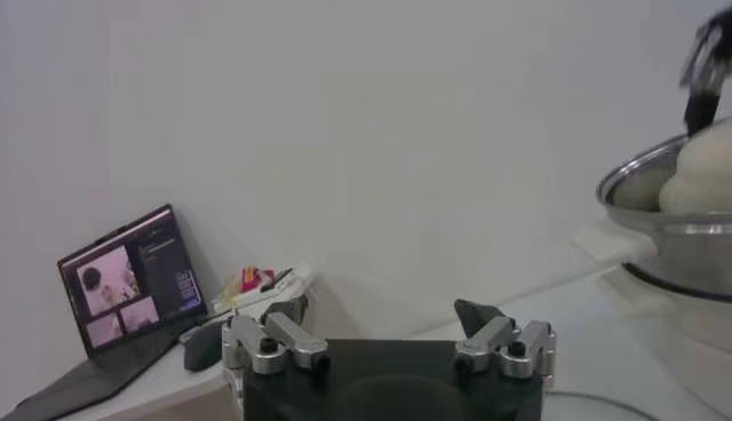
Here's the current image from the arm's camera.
Find the distance between the laptop seen at (132, 286) and the camera. Tell me briefly. Answer: The camera is separated from the laptop seen at (132, 286) by 82.7cm.
Please tell me the depth of the surface at (292, 187) as seen from the camera. Tell me briefly. Answer: In camera coordinates, the surface at (292, 187) has a depth of 74.4cm.
What depth would a depth sensor at the camera report for the surface at (1, 257)? Tell me briefly. Answer: The distance from the camera to the surface at (1, 257) is 92.8cm.
Less than 100cm from the camera: is that where the surface at (562, 111) is? Answer: Yes.
